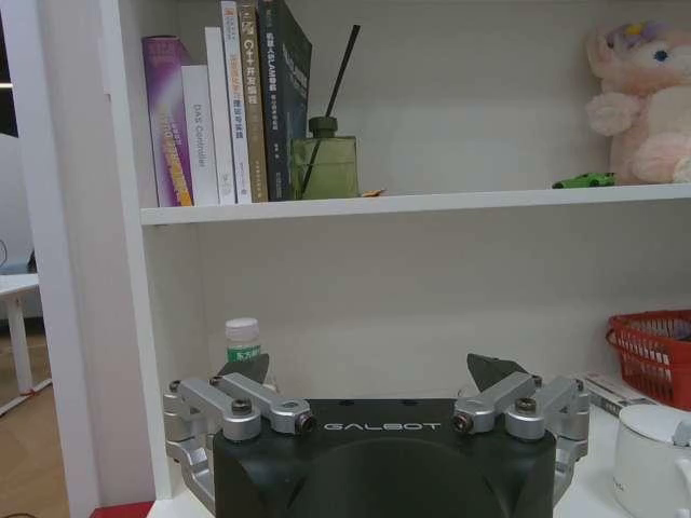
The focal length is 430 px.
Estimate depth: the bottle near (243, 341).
0.515 m
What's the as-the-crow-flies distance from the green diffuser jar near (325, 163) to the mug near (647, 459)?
0.505 m
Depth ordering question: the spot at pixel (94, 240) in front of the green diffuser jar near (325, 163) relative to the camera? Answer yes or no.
no
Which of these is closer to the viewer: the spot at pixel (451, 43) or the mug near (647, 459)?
the mug near (647, 459)
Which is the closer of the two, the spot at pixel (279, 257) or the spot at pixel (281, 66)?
the spot at pixel (281, 66)
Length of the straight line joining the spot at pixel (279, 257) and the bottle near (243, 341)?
0.240 m
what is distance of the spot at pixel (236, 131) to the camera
0.517 m
